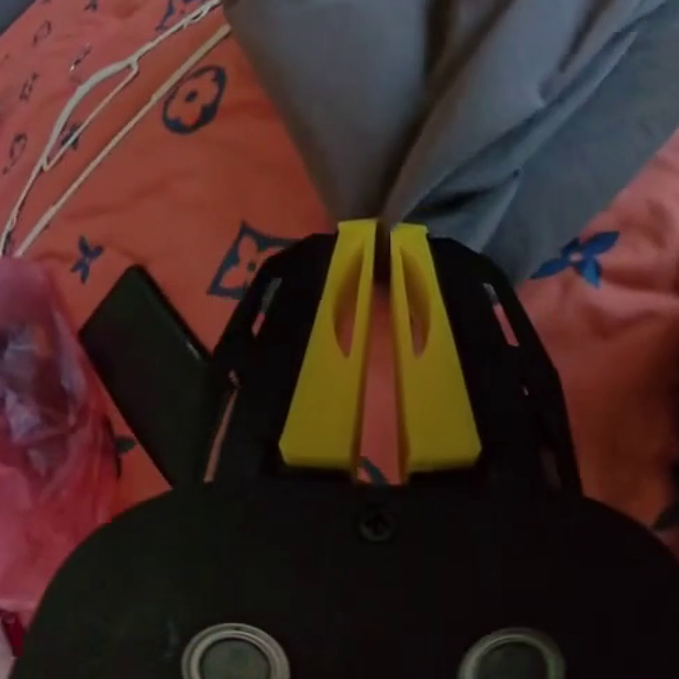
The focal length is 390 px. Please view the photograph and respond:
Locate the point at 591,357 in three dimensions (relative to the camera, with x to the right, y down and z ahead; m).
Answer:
(0.129, 0.016, 0.181)

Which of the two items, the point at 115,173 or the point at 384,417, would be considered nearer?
the point at 384,417

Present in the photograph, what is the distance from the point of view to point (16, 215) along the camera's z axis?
1.218 feet

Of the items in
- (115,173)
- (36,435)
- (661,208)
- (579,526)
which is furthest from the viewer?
(115,173)

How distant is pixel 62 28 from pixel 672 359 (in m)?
0.874

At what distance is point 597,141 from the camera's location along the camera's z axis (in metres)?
0.178

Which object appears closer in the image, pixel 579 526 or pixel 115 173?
pixel 579 526

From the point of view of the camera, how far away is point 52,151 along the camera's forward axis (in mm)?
356

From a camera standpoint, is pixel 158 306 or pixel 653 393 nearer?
pixel 653 393

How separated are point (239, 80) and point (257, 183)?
0.336 feet

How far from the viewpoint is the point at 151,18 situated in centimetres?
32.1

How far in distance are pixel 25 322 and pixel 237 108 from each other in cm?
25.2

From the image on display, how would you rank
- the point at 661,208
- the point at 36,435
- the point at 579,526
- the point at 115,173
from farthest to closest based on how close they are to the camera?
the point at 115,173 > the point at 36,435 > the point at 661,208 > the point at 579,526

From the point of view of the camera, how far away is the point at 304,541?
0.056 m

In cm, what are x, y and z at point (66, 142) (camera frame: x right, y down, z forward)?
(-31.7, -19.7, 34.5)

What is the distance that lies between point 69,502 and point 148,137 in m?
0.299

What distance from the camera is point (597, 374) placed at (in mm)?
180

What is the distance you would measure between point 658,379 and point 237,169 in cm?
29.7

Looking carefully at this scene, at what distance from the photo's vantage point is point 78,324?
307mm

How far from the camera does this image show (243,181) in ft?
0.836

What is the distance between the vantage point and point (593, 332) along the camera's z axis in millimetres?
180

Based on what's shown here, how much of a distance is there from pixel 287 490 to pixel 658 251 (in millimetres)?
216

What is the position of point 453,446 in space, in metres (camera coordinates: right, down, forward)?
(0.020, 0.020, 0.070)
